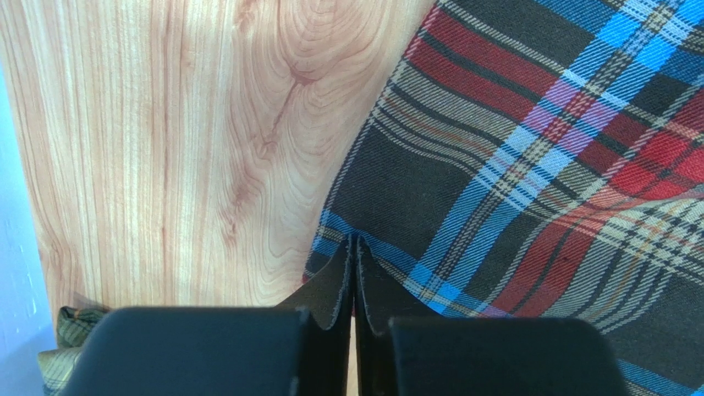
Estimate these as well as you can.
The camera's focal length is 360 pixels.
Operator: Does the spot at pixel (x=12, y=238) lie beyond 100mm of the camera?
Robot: Yes.
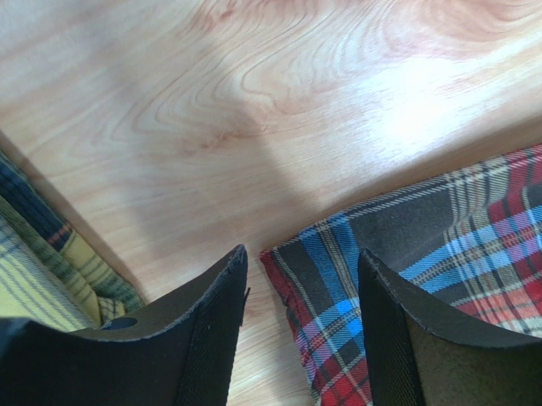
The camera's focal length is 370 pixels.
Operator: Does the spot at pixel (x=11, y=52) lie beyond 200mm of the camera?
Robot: No.
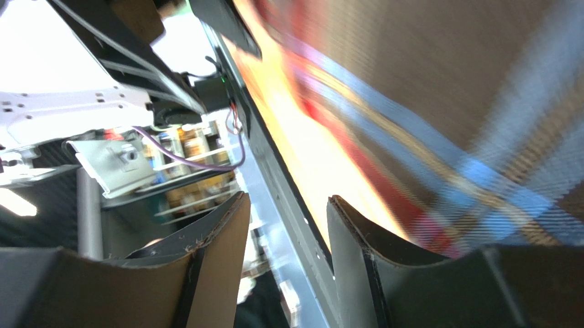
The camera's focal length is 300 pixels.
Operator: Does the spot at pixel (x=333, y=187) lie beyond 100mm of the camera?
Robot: Yes.
